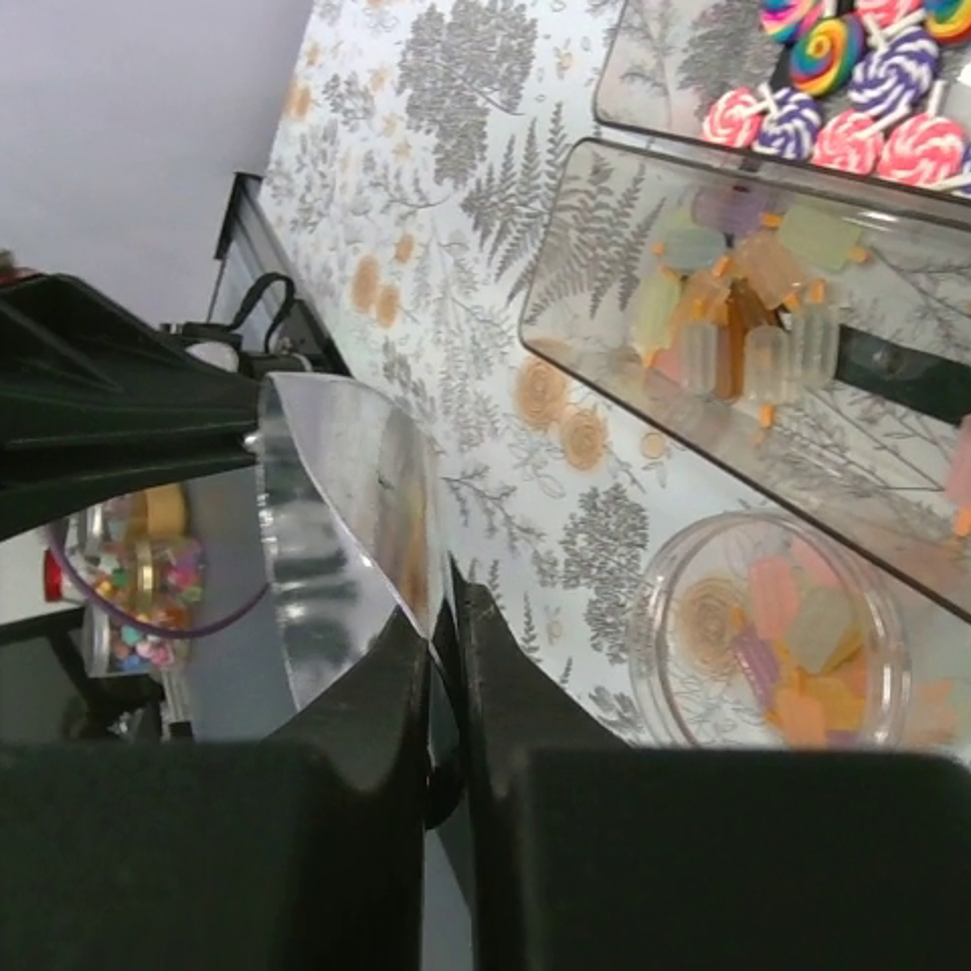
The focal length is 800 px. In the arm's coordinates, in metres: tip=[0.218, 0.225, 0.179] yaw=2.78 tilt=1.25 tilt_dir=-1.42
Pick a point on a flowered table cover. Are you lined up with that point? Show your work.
Flowered table cover: at (433, 120)
Going straight down, the gripper lands at: (908, 586)
Error right in the picture ≈ -0.265 m
Error up in the picture ≈ 0.280 m
Picture right, in the arm's axes = (cos(yaw), sin(yaw)) = (cos(2.78), sin(2.78)) = (-0.935, 0.354)
Picture up, in the arm's axes = (-sin(yaw), cos(yaw)) = (-0.354, -0.935)
Move = error right × picture right + error up × picture up = -0.265 × (-0.935, 0.354) + 0.280 × (-0.354, -0.935) = (0.149, -0.356) m
Goal = tip + move = (0.218, 0.225) + (0.149, -0.356) = (0.367, -0.131) m
Distance to move = √(0.149² + (-0.356)²) = 0.386 m
Lined up (within 0.02 m)? 0.386 ≥ 0.02, so no
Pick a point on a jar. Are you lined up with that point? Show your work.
Jar: at (771, 638)
Going straight down, the gripper lands at: (908, 586)
Error right in the picture ≈ -0.038 m
Error up in the picture ≈ -0.018 m
Picture right, in the arm's axes = (cos(yaw), sin(yaw)) = (cos(2.78), sin(2.78)) = (-0.935, 0.354)
Picture up, in the arm's axes = (-sin(yaw), cos(yaw)) = (-0.354, -0.935)
Move = error right × picture right + error up × picture up = -0.038 × (-0.935, 0.354) + (-0.018) × (-0.354, -0.935) = (0.042, 0.003) m
Goal = tip + move = (0.218, 0.225) + (0.042, 0.003) = (0.260, 0.228) m
Distance to move = √(0.042² + 0.003²) = 0.042 m
Lined up (within 0.02 m)? 0.042 ≥ 0.02, so no
